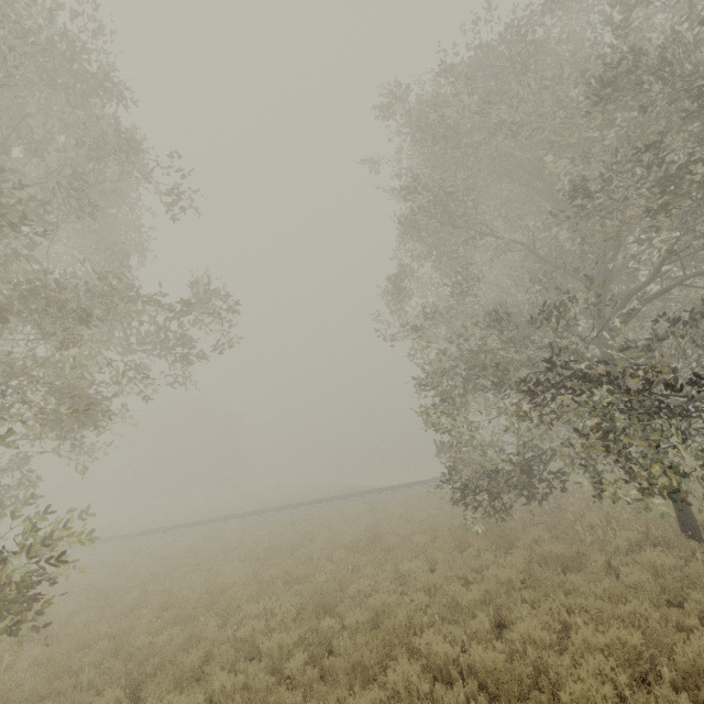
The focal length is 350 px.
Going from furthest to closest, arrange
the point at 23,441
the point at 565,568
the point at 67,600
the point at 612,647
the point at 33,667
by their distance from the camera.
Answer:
the point at 23,441
the point at 67,600
the point at 565,568
the point at 33,667
the point at 612,647

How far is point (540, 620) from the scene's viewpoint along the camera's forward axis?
19.6 feet

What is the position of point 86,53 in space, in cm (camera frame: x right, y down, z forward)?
(-618, -695, 819)

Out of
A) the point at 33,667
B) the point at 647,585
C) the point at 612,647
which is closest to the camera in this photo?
the point at 612,647

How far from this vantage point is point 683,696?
4109 mm

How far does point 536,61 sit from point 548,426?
31.7 ft

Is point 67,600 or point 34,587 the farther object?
point 67,600

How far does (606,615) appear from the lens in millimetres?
5668

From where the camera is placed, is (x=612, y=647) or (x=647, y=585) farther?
(x=647, y=585)

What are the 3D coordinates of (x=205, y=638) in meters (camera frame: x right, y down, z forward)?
(-3.15, 6.14, 7.54)

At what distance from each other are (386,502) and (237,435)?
3463cm

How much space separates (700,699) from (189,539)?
2347 cm

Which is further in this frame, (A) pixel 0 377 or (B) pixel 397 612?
(A) pixel 0 377

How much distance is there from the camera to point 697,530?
8.77m

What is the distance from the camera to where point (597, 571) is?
7602 mm

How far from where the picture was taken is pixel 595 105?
6.68 m

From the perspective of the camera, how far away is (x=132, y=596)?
37.4 feet

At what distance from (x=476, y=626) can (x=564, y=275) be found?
459 inches

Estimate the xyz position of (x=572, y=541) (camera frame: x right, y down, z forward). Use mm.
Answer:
(6173, 5311, 9852)

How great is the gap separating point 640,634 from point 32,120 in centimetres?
1384

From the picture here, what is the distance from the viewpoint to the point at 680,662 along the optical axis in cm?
446
